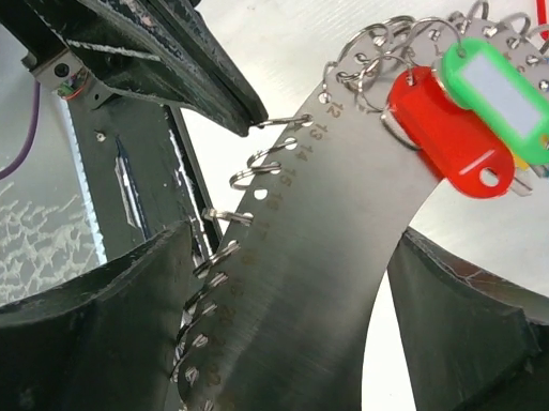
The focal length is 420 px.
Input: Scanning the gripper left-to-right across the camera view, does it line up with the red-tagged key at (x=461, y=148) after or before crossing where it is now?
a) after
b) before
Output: a) after
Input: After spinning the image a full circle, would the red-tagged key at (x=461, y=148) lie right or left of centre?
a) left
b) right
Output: b) right
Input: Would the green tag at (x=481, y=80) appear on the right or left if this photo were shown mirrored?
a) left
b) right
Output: a) left
